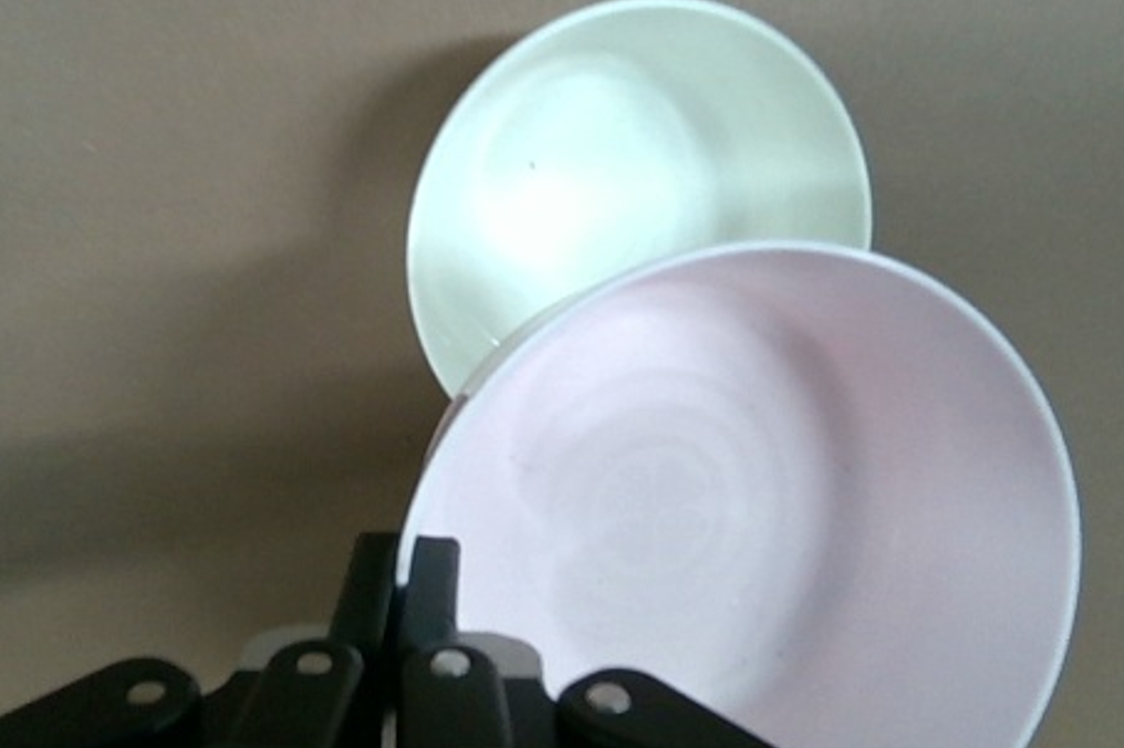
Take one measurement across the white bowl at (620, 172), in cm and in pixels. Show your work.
Actual size: about 11.2 cm
Edge pixels: (407, 241), (832, 90)
Size in the image = sqrt((832 - 407)^2 + (241 - 90)^2) = 451 px
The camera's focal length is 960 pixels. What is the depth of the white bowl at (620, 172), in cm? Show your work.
Distance = focal length * actual size / size in the image = 960 * 11.2 / 451 = 23.8 cm
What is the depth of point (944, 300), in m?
0.15
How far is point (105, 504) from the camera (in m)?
0.26
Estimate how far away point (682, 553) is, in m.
0.19
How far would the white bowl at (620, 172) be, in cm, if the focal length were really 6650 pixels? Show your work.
Distance = focal length * actual size / size in the image = 6650 * 11.2 / 451 = 165.1 cm
